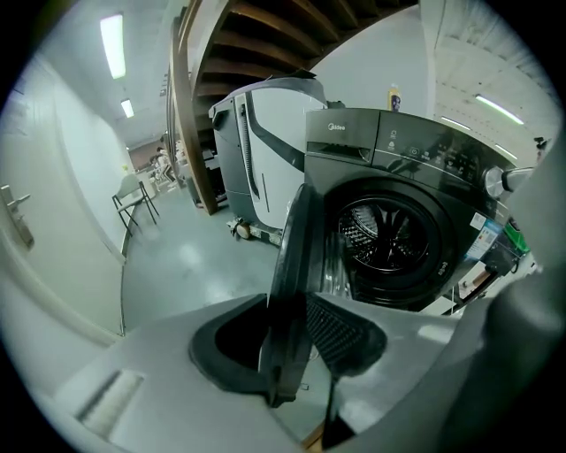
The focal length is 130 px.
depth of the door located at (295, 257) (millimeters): 108
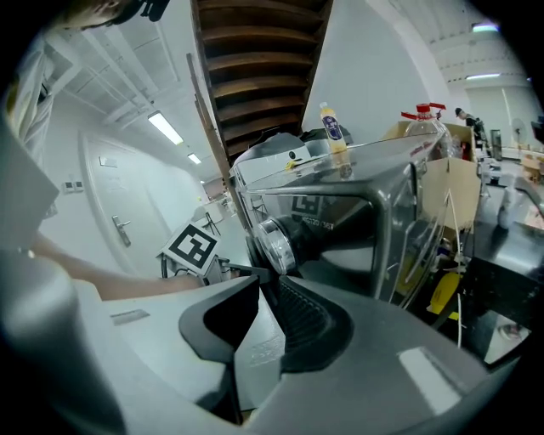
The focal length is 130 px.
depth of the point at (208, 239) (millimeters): 176
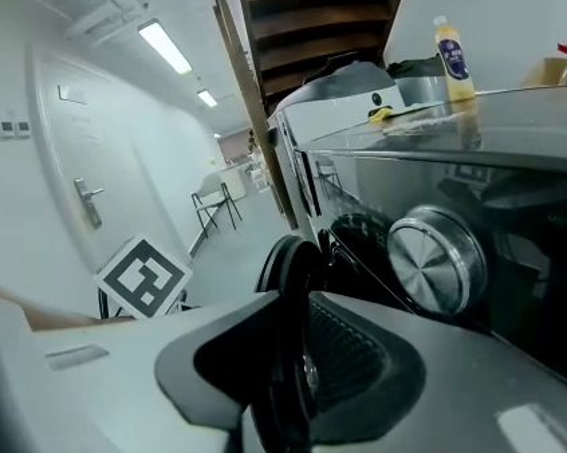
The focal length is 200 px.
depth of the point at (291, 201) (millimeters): 1227
